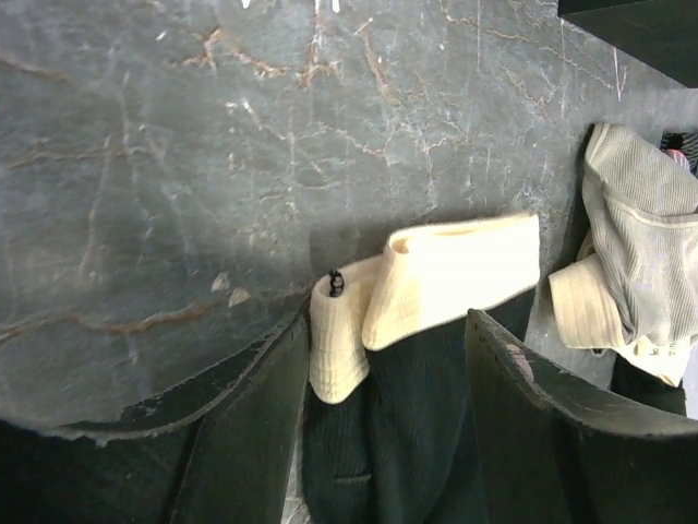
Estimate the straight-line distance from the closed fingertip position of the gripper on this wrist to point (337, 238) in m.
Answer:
0.032

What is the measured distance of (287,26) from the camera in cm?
13.3

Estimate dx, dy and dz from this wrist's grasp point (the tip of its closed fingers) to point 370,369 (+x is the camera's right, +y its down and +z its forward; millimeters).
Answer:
(-3, 20, 24)

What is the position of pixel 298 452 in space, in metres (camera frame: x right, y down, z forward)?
(-0.017, 0.066, 0.164)

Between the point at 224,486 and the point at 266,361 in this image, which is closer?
the point at 224,486

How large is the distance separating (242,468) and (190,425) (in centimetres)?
2.3

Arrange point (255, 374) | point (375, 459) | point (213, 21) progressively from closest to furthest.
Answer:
point (255, 374), point (213, 21), point (375, 459)

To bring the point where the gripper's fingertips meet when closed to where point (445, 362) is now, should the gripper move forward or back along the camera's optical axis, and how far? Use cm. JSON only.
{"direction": "forward", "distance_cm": 5.0}

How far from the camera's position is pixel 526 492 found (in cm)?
8.0

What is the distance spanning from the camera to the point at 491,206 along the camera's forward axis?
0.741 feet

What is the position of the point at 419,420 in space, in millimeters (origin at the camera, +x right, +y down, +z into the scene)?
(29, 64, 189)

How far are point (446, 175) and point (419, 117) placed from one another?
0.029 metres

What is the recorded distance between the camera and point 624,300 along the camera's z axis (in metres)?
0.259

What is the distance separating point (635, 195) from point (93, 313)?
12.29 inches

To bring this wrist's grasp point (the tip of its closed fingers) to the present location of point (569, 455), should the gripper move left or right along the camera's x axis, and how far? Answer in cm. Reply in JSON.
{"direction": "right", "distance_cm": 1.9}

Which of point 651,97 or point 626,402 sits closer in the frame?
point 626,402

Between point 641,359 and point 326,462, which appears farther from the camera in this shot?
point 641,359

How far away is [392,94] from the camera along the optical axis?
0.165 m

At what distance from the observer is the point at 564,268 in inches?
11.96

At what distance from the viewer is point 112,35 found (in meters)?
0.105

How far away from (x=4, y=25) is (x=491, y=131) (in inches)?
7.02

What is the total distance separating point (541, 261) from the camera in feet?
0.911

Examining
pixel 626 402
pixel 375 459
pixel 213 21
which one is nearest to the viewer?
pixel 626 402

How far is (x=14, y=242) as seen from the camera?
100 mm

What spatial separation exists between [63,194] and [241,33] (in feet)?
0.193

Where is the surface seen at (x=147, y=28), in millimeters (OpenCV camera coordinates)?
(-45, -52, 109)

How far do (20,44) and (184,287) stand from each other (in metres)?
0.061
